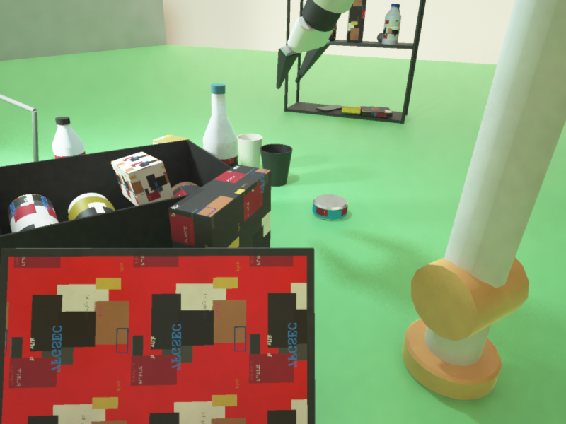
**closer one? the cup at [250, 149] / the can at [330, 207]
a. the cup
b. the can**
b

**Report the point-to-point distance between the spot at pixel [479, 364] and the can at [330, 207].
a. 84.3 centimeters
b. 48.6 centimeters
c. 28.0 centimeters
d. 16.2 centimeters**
b

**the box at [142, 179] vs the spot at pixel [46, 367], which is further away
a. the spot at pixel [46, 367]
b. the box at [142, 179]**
b

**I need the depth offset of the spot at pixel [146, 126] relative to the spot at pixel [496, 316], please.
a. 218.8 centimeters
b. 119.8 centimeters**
b

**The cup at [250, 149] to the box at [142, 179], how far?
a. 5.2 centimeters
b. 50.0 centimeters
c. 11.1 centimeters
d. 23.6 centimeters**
b

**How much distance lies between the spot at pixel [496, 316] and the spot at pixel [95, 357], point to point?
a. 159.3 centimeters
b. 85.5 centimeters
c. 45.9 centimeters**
c

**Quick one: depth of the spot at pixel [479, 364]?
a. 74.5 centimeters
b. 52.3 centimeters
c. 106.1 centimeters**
b

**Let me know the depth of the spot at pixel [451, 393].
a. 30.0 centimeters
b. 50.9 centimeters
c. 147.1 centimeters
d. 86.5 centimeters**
b

